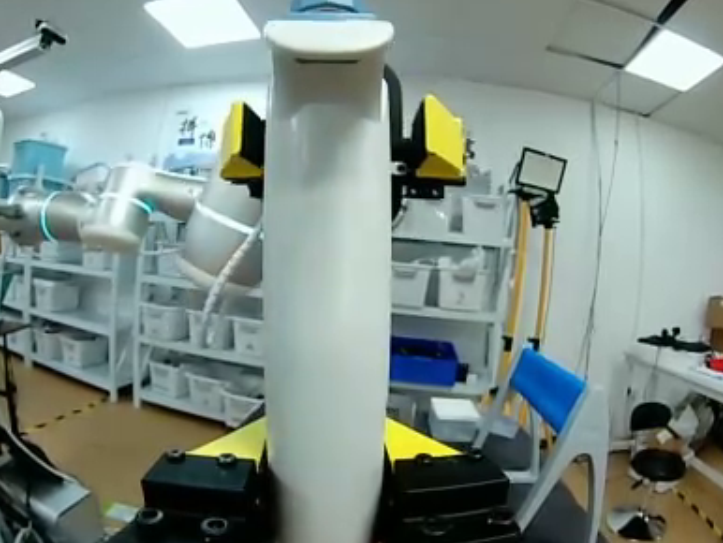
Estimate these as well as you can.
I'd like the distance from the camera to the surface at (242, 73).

2845 millimeters

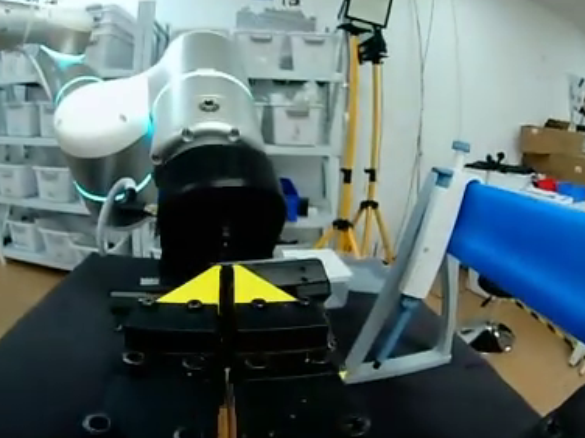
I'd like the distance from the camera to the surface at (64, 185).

1672 millimeters

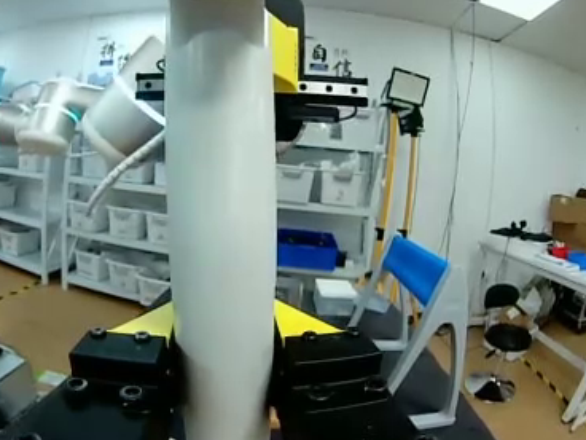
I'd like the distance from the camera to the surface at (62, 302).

2066 millimeters

